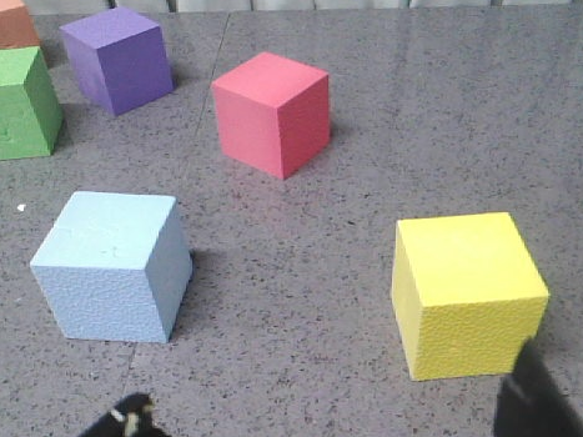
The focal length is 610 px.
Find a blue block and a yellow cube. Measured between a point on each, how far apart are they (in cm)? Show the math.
Blue block: pixel (111, 266), depth ≈ 30.9 cm
Yellow cube: pixel (470, 294), depth ≈ 28.5 cm
Offset in the image plane ≈ 17.4 cm
Depth offset = 30.9 - 28.5 = 2.4 cm
Total distance = √(offset in the image plane² + depth offset²) = √(17.4² + 2.4²) = 17.6 cm
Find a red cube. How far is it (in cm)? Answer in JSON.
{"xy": [272, 100], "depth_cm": 42.0}
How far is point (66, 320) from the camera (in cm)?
34.0
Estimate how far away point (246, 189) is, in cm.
44.6
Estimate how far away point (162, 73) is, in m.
0.533
